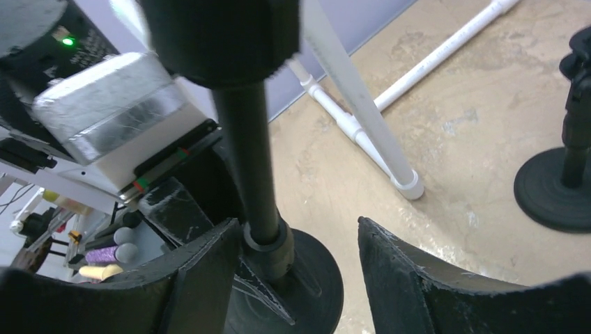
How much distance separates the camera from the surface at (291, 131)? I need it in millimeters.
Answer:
Depth: 718 mm.
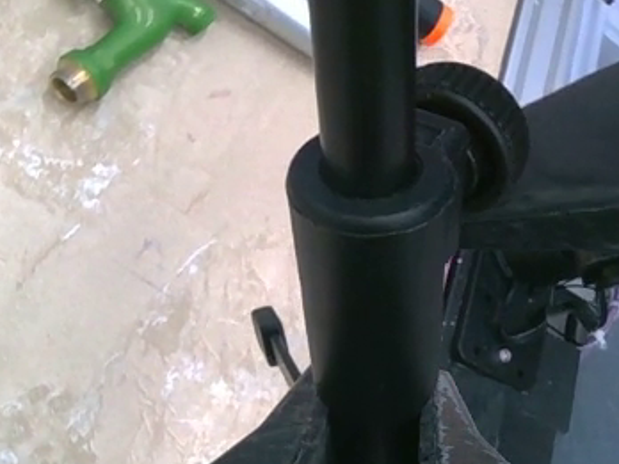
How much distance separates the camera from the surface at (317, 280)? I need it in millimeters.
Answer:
Depth: 90 mm.
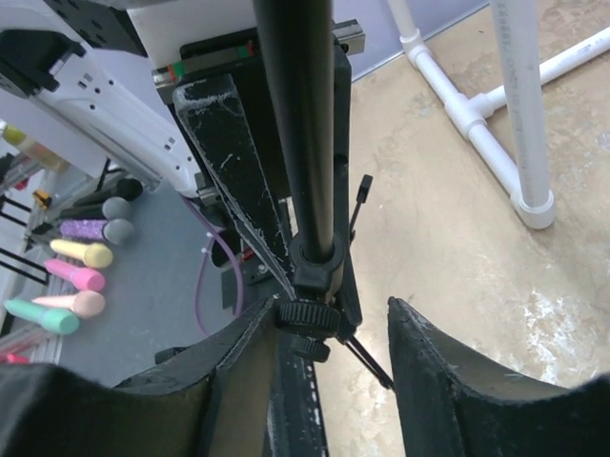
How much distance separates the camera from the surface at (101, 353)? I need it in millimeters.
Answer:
Depth: 726 mm.
